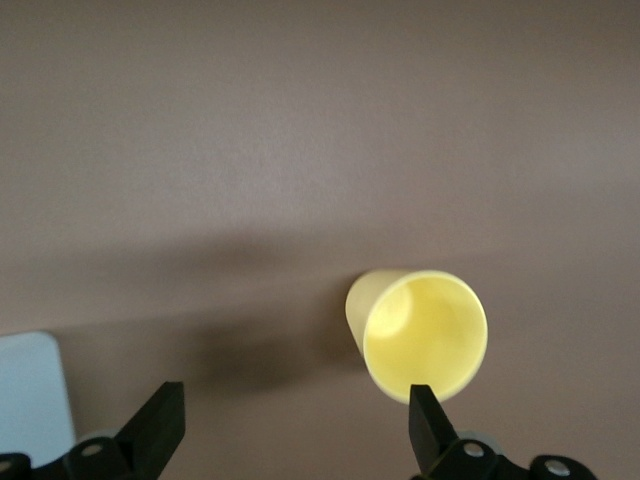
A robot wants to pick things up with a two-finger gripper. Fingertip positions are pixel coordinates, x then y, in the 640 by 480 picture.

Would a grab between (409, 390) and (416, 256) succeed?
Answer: Yes

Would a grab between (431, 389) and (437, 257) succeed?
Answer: Yes

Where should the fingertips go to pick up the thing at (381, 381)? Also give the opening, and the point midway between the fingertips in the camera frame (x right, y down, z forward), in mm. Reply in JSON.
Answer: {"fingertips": [[368, 381], [444, 267]], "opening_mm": 90, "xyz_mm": [55, 52, 254]}

